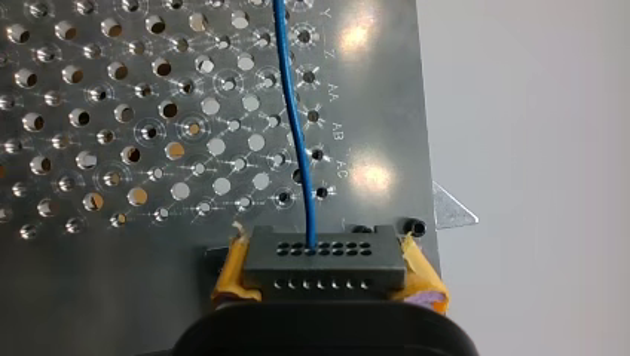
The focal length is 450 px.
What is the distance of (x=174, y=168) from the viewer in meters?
0.219

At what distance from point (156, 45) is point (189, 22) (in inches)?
0.75

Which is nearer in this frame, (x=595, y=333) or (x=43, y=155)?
(x=43, y=155)

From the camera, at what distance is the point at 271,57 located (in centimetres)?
22.4

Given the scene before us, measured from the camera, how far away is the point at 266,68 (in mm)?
224

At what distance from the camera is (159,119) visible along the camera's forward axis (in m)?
0.217

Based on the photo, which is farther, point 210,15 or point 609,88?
point 609,88

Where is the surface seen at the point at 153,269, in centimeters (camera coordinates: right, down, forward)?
(-8.0, 3.9, 22.1)

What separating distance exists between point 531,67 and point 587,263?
0.136 metres

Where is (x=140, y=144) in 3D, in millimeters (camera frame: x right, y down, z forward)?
(-85, -22, 216)

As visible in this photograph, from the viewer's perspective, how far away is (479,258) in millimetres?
281

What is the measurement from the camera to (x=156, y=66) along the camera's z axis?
0.216 meters

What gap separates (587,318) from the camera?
1.001 feet

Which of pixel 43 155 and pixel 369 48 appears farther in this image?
pixel 369 48

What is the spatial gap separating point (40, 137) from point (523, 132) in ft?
0.885

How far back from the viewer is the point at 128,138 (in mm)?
215

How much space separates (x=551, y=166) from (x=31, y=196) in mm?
296
